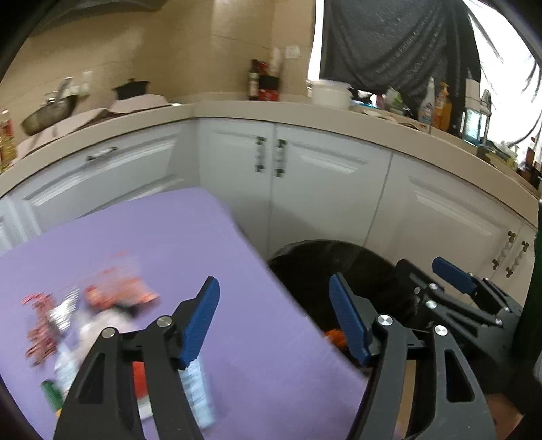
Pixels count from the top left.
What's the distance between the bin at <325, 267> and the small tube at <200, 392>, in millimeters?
Roughly 352 millimeters in a straight line.

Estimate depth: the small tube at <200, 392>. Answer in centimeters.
Somewhere near 10.6 centimeters.

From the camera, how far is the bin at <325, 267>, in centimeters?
It's roughly 41.8 centimeters from the lens.

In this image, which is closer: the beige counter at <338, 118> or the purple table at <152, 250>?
Pretty sure it's the purple table.

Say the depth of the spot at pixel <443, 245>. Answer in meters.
Around 0.409 meters.

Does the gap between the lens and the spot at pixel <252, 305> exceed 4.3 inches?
Yes.

